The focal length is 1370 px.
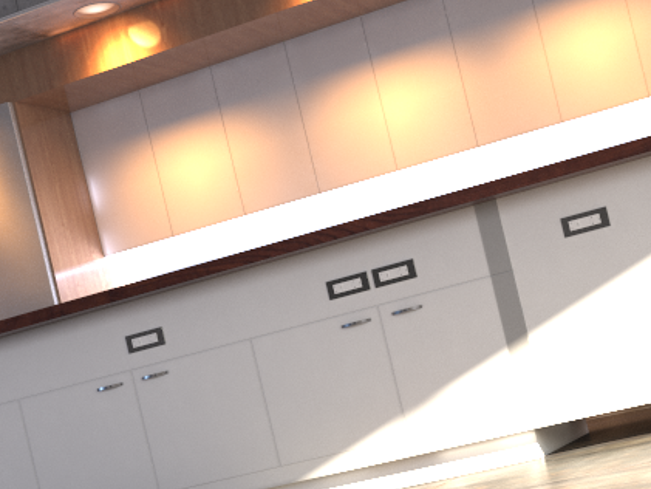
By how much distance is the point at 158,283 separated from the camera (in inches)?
201

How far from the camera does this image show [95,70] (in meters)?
7.84

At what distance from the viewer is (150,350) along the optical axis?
5.25m

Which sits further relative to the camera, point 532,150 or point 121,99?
point 121,99

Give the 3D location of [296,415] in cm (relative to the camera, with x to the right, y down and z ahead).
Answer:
(-11, 63, 501)

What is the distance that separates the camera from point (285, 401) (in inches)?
198

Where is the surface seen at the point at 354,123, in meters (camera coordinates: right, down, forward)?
(0.17, -0.68, 7.81)

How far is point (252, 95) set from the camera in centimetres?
806

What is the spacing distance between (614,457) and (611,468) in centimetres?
32

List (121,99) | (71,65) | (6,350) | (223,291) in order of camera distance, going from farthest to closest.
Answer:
1. (121,99)
2. (71,65)
3. (6,350)
4. (223,291)

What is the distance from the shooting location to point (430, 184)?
7.88 meters

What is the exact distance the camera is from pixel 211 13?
7560 mm

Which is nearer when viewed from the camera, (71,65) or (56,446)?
(56,446)

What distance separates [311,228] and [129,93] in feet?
4.45

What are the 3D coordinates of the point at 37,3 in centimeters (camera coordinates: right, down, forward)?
(-148, -124, 740)

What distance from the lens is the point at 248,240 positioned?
27.3 feet

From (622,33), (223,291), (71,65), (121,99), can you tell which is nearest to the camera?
(223,291)

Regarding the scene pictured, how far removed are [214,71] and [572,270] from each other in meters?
4.00

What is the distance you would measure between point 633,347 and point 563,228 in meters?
0.47

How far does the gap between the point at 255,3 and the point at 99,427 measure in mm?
2944

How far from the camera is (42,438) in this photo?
17.8ft

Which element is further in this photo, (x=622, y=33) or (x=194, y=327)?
(x=622, y=33)

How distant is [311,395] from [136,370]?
72cm
